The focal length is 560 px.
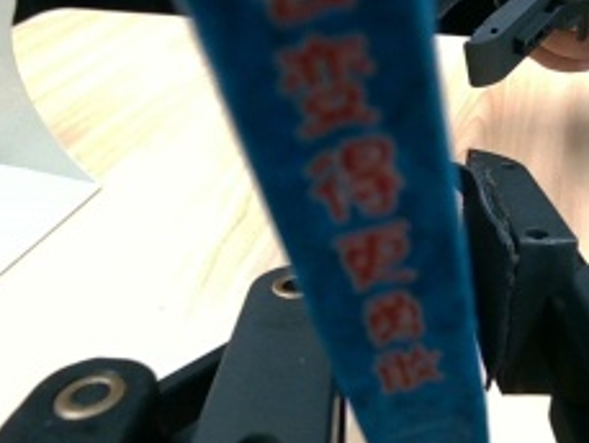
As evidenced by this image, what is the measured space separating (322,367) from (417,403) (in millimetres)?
11

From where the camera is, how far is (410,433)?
2.51 inches

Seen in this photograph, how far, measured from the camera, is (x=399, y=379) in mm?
58

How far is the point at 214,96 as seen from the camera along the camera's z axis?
0.44m

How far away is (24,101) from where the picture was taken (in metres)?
0.34

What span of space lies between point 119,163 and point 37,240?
7.7 cm

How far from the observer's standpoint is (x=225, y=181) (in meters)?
0.35

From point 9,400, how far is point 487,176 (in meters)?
0.23

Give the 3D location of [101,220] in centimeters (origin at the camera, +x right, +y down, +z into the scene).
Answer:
(-10.5, -0.1, 33.2)

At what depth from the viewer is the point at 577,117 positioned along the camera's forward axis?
36.0 centimetres

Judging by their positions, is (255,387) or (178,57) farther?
(178,57)

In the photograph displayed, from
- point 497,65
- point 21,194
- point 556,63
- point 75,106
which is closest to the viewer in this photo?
point 497,65

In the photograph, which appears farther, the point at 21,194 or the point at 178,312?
the point at 21,194

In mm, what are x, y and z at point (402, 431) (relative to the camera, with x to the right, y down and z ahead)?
(13, 24, 63)

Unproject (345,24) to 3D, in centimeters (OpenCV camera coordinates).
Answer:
(0.3, -1.3, 3.6)

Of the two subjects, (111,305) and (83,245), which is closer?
(111,305)

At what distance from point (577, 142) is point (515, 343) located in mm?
303

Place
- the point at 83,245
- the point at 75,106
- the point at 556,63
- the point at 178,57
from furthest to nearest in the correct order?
the point at 178,57
the point at 75,106
the point at 83,245
the point at 556,63

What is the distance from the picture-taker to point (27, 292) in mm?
294

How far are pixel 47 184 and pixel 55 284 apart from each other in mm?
92

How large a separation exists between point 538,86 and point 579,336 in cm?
38.3

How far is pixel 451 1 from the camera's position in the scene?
240mm

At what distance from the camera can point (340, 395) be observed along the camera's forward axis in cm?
6.1
